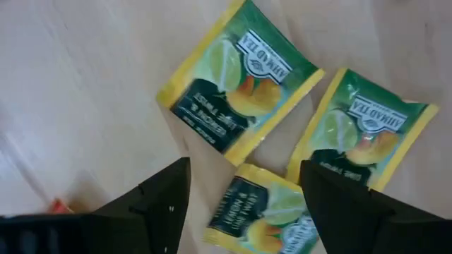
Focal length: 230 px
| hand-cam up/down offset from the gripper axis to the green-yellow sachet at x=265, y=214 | 51 mm down |
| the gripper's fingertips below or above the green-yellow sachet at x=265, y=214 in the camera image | Above |
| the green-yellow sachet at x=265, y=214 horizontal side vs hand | Right |
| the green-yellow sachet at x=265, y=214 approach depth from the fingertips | 27 mm |
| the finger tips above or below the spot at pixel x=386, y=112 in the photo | Below |
